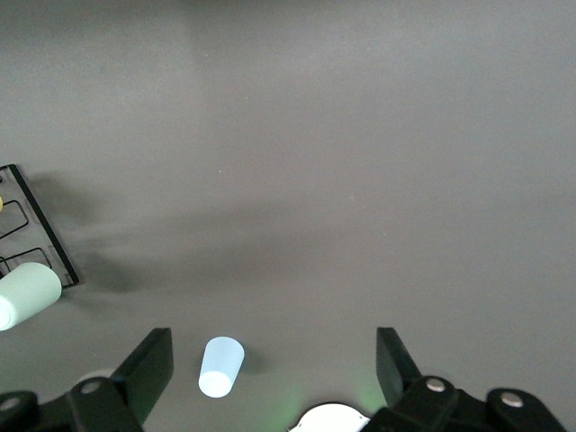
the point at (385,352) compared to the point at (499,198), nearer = the point at (385,352)
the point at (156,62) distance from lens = 50.7 centimetres
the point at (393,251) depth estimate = 60.3 centimetres
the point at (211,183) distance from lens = 56.6 centimetres
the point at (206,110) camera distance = 52.9 centimetres
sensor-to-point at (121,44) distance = 50.0 centimetres
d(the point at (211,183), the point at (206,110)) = 11.4 centimetres
